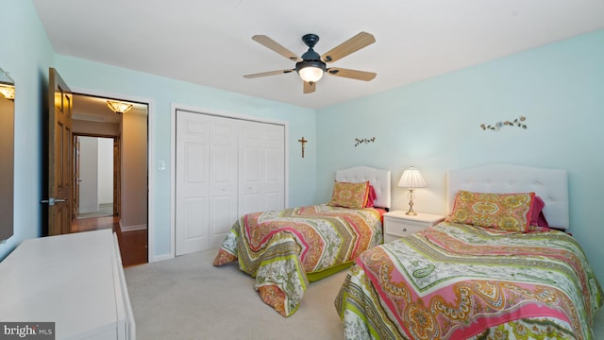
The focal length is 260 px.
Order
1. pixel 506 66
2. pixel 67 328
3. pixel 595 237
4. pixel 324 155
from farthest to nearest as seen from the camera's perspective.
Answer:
pixel 324 155, pixel 506 66, pixel 595 237, pixel 67 328

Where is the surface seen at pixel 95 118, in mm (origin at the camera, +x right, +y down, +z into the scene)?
(-4656, -1161, 5926)

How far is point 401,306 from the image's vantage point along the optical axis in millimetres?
1552

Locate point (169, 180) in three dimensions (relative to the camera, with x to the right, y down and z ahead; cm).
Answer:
(-178, 15, 352)

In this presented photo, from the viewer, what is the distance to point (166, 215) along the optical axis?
350cm

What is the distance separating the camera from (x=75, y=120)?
586 cm

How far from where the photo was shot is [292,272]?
7.80ft

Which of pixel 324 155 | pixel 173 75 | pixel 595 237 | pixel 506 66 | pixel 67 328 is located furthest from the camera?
pixel 324 155

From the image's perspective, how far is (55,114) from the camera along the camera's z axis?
200 centimetres

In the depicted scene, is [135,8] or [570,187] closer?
[135,8]

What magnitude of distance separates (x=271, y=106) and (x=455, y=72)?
2.75 meters

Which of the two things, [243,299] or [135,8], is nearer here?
[135,8]

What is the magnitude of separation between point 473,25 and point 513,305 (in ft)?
7.06

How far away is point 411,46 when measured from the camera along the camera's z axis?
2574 mm

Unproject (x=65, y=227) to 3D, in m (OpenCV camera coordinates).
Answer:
(-2.20, 0.53, 2.44)

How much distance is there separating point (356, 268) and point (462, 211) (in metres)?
1.56

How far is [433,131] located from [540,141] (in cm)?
107

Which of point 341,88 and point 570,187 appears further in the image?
point 341,88

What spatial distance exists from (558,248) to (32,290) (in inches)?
115

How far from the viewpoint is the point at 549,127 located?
2.60m

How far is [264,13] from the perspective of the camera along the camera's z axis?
2.04m

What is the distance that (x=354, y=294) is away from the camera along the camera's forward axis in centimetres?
175

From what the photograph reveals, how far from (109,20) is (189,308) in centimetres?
252
